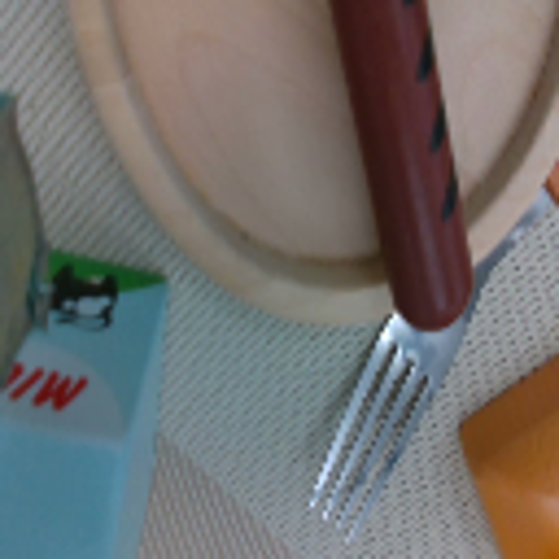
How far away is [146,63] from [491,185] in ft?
0.29

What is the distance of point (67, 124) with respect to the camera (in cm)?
14.4

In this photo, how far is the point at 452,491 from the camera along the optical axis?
0.18 meters

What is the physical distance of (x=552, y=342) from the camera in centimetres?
16.4

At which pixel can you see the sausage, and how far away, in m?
(403, 155), 0.113 m

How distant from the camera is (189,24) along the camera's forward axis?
5.19 inches

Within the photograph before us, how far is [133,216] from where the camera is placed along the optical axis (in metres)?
0.15

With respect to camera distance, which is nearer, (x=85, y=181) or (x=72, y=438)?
(x=72, y=438)

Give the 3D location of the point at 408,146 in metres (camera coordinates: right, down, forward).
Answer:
(0.027, -0.022, 0.113)

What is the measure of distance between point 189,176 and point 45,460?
6.4cm

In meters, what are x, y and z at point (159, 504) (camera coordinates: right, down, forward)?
(-0.039, 0.054, 0.175)

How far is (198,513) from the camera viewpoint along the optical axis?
17.7 cm

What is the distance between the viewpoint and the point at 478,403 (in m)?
0.17

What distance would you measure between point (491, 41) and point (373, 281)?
51 mm

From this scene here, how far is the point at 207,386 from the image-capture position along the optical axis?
0.541 ft

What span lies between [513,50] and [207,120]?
0.250 feet

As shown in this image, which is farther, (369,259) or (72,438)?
(369,259)
